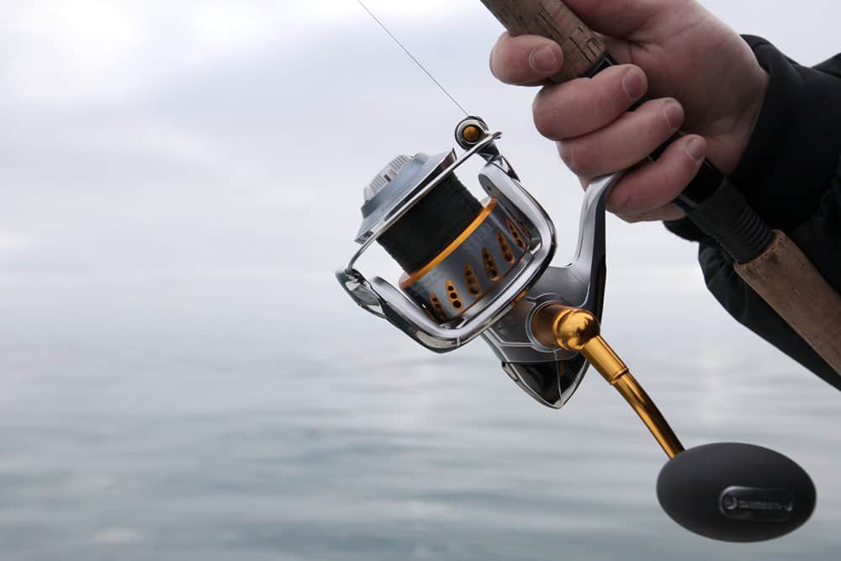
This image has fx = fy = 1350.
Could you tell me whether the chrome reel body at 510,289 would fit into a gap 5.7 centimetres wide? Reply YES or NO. NO.
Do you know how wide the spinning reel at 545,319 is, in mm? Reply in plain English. A gripper closing on the spinning reel at 545,319 needs an opening of about 74 millimetres.
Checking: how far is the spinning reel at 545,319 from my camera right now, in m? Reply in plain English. The depth of the spinning reel at 545,319 is 0.441 metres.
